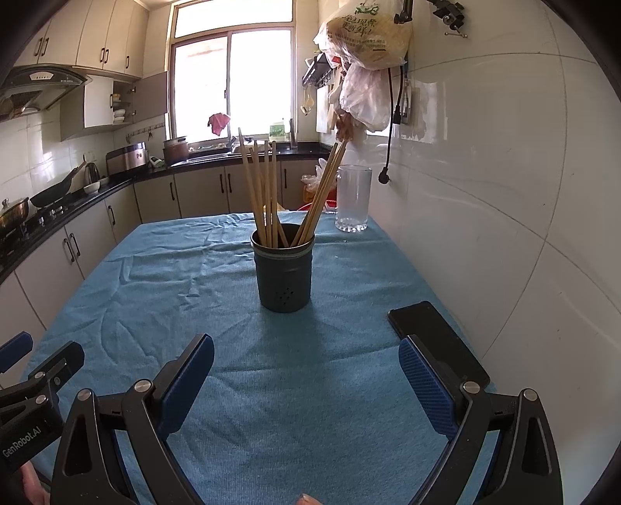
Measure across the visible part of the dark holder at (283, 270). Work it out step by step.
True size ~ 7.2 cm
Edges: (256, 270), (311, 275)
Apparent size = sqrt((311 - 256)**2 + (275 - 270)**2) = 55 px
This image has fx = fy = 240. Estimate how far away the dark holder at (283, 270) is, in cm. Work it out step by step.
Depth = focal length * true size / apparent size = 240 * 7.2 / 55 = 31.4 cm
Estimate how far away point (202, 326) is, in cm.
29.5
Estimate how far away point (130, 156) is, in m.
1.195
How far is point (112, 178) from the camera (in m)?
1.233
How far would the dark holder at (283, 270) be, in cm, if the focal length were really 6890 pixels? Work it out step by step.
Depth = focal length * true size / apparent size = 6890 * 7.2 / 55 = 902.0 cm
